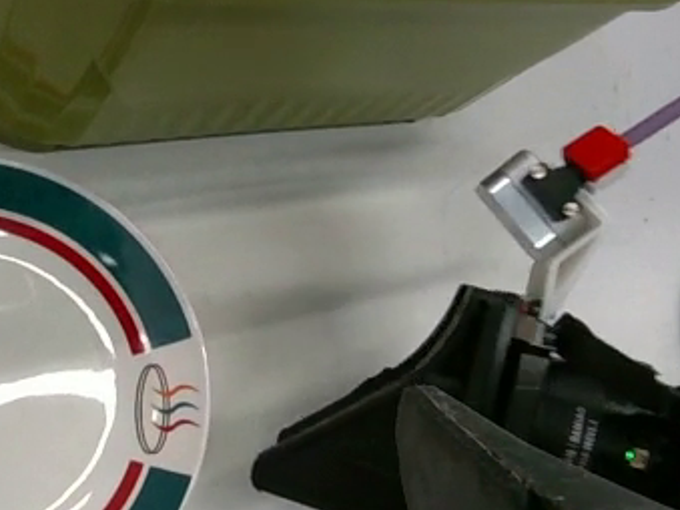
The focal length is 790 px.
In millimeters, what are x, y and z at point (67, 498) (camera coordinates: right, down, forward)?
(-115, 103, 314)

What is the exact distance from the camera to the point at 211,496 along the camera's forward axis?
359 mm

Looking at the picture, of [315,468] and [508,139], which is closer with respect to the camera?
[315,468]

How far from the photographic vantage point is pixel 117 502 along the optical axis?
321 mm

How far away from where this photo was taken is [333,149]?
0.47 meters

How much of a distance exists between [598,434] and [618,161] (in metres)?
0.11

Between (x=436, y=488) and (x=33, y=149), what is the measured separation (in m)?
0.30

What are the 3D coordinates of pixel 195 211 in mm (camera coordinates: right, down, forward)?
(-75, -22, 405)

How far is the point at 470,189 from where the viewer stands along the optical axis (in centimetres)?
52.7

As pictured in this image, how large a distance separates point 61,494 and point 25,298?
8.8cm

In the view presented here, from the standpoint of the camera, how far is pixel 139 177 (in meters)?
0.39

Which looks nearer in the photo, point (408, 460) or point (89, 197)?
point (408, 460)

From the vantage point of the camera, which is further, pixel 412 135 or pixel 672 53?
pixel 672 53

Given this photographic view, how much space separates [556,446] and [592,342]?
46mm

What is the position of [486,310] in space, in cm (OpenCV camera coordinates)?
(5.2, 2.0, 29.6)

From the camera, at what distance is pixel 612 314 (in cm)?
56.2

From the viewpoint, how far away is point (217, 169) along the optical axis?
423 mm

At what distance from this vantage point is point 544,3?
336 millimetres

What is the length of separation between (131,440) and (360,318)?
0.15 meters

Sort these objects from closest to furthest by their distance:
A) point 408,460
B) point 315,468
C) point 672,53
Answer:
point 408,460 < point 315,468 < point 672,53

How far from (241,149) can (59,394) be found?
174 mm

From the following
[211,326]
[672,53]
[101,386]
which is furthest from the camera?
[672,53]

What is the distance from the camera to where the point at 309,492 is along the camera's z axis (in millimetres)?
315
